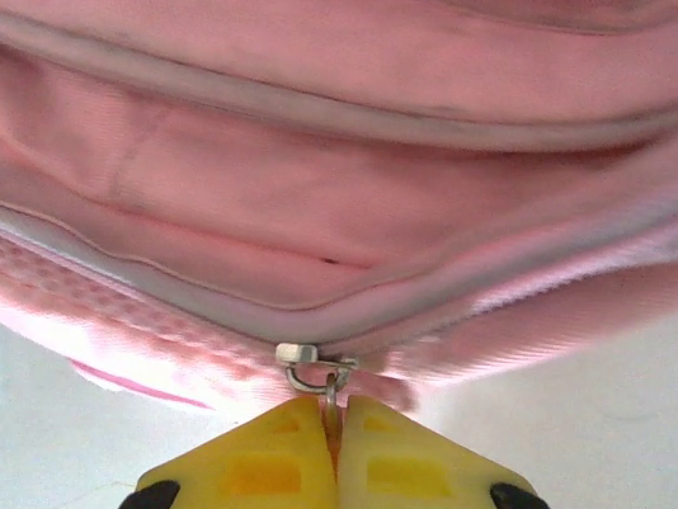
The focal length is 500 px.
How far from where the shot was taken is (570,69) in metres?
0.126

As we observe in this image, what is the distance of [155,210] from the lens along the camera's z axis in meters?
0.132

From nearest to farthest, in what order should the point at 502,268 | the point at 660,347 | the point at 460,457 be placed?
1. the point at 460,457
2. the point at 502,268
3. the point at 660,347

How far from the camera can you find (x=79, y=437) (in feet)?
0.603

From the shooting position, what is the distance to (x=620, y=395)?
0.507ft

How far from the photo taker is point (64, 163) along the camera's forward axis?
13.3 cm

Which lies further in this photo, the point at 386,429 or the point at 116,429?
the point at 116,429

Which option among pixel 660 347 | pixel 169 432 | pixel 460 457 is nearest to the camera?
pixel 460 457

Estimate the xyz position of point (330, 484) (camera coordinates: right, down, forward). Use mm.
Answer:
(-1, 30, 64)

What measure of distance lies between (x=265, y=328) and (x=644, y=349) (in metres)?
0.115

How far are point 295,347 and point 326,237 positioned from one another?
3.1 centimetres

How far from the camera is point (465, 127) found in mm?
128

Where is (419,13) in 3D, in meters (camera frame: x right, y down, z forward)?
(0.021, -0.063, 0.128)

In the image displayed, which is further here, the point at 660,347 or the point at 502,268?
the point at 660,347

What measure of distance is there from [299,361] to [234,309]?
0.069ft

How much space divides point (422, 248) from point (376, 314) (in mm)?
24

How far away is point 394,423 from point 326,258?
0.060 m

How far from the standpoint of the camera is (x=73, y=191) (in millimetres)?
133

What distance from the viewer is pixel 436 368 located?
129 mm

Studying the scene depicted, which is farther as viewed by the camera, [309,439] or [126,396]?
[126,396]

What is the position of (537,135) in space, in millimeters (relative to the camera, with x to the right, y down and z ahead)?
(50, -30, 127)

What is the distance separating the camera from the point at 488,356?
5.05 inches

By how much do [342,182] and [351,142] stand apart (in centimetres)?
1.1
